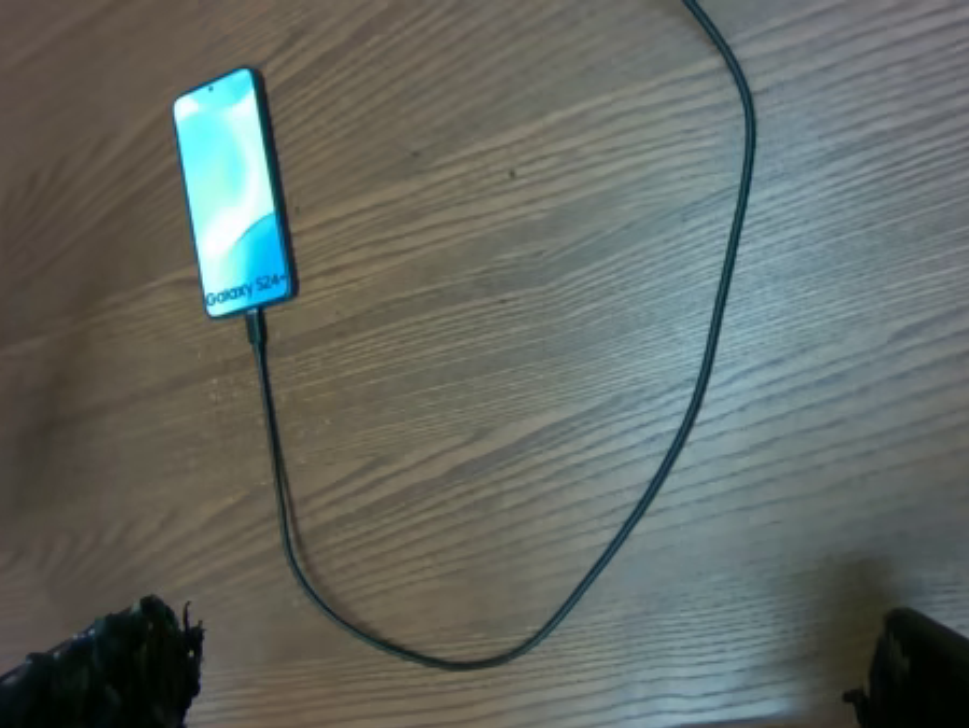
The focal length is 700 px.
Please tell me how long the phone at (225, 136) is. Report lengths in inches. 6 in.
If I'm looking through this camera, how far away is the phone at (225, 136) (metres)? 0.47 m.
